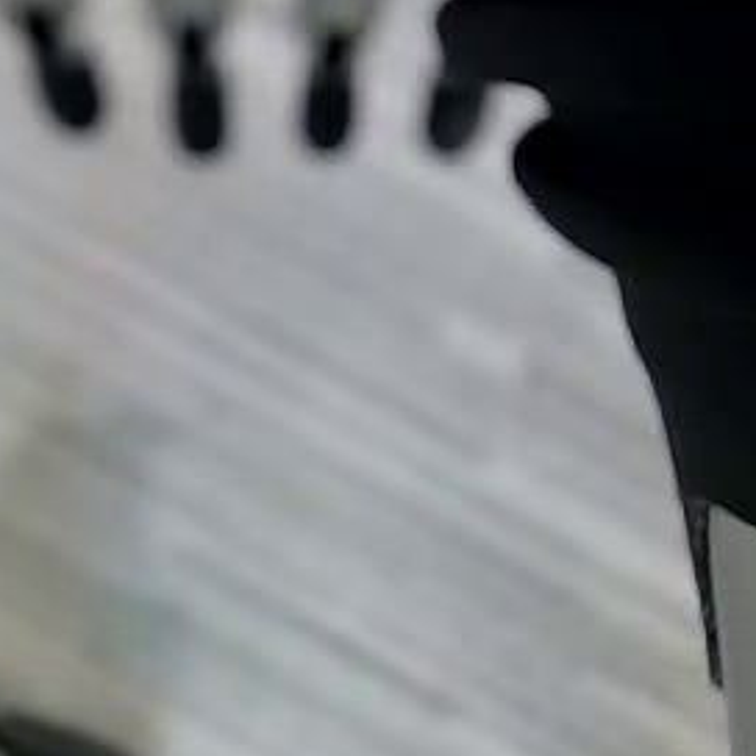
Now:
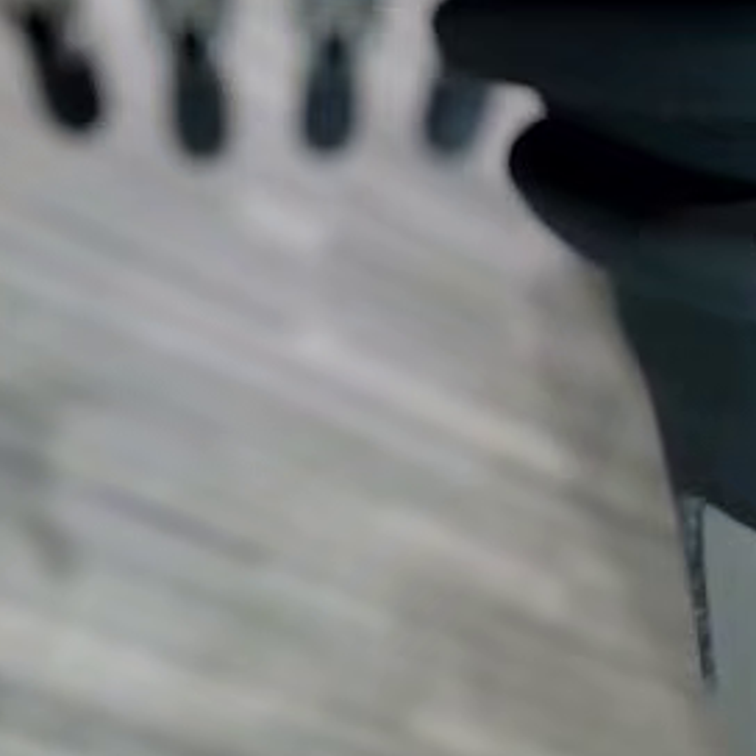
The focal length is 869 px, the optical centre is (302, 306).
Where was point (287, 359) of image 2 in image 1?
[487, 491]
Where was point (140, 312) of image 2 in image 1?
[341, 427]
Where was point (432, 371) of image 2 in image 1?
[640, 518]
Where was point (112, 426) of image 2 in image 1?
[306, 543]
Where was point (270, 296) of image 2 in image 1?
[473, 421]
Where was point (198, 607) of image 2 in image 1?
[381, 751]
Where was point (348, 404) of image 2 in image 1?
[549, 546]
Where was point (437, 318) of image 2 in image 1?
[648, 460]
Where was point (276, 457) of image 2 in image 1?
[470, 595]
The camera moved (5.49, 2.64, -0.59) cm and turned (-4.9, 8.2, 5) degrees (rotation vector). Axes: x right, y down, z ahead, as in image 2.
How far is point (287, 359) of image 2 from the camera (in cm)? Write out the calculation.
Same point in image 1: (487, 491)
Lens distortion: small
With the camera's turn undone = (487, 491) rotated by (4.9, -8.2, -5) degrees = (370, 401)
Disparity in x = 370 - 287 = 83 px
Pixels from centre = 370 - 302 = 68 px
Depth = (focal length * move right - pixels from centre * move ahead) / disparity = (869 * 5.49 - 68 * (-0.59)) / 83 = (4770.81 - (-40.12)) / 83 = 4810.93 / 83 = 58.0 cm
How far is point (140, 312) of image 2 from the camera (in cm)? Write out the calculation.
Same point in image 1: (341, 427)
Lens distortion: small
With the camera's turn undone = (341, 427) rotated by (4.9, -8.2, -5) degrees = (224, 354)
Disparity in x = 224 - 140 = 84 px
Pixels from centre = 224 - 302 = -78 px
Depth = (focal length * move right - pixels from centre * move ahead) / disparity = (869 * 5.49 - (-78) * (-0.59)) / 84 = (4770.81 - 46.02) / 84 = 4724.79 / 84 = 56.2 cm
